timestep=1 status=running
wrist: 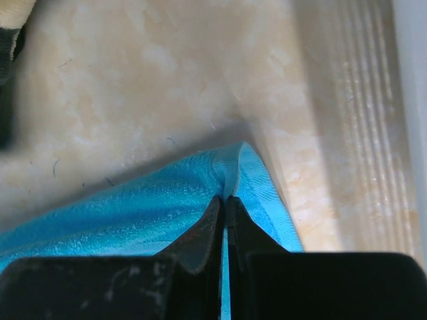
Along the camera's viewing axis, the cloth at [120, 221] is 210mm out.
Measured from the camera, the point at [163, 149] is 221mm away.
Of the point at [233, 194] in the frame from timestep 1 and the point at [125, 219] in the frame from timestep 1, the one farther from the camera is the point at [125, 219] in the frame from timestep 1.
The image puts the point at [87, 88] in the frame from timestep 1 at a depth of 220mm.
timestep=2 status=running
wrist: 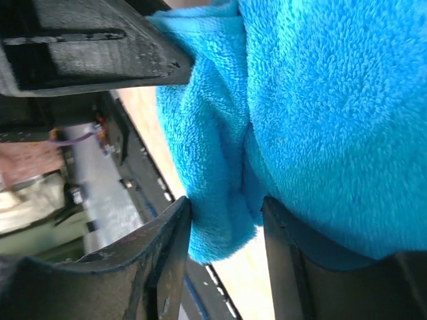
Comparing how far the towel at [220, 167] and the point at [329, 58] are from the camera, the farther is the towel at [220, 167].
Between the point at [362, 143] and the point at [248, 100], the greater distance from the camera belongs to the point at [248, 100].
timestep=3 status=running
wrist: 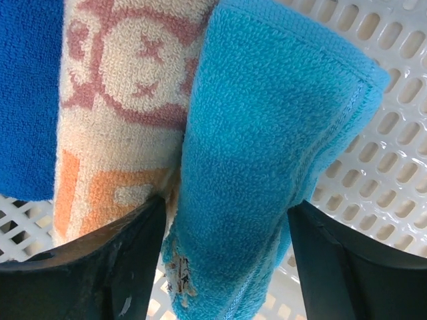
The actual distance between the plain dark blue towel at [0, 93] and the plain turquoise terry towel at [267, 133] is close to 119mm.
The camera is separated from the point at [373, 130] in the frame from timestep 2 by 85mm.
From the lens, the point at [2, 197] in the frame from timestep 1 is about 275mm away.
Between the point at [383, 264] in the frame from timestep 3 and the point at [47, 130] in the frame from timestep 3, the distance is 146mm.
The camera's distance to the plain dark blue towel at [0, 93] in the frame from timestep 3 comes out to 133mm.
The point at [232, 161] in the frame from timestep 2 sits 139mm from the camera.
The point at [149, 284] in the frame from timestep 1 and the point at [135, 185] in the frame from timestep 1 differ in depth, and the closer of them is the point at [149, 284] in the frame from timestep 1.
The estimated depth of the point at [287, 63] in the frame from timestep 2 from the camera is 104mm.
